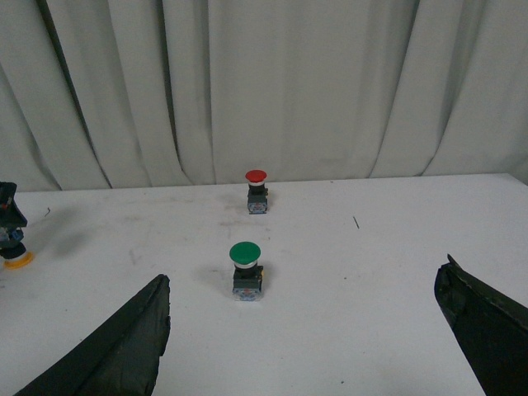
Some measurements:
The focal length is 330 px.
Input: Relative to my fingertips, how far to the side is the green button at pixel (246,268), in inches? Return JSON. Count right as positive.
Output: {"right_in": -1.2}
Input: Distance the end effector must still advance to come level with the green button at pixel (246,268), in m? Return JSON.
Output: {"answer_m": 0.226}
